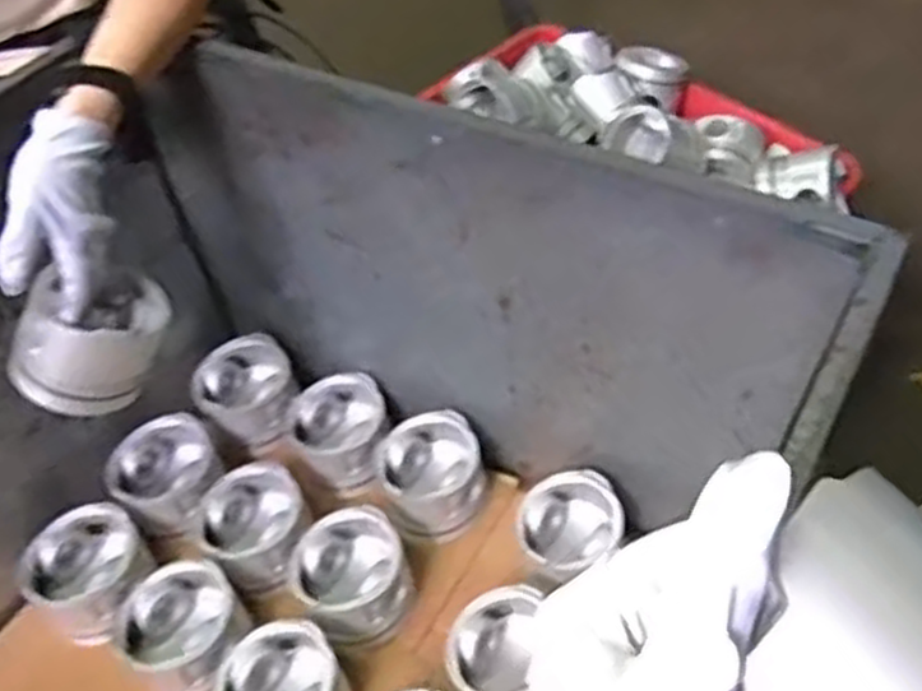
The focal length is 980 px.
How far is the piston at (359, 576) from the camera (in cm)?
95.1
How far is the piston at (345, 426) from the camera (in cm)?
106.2
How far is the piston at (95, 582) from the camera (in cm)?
94.9
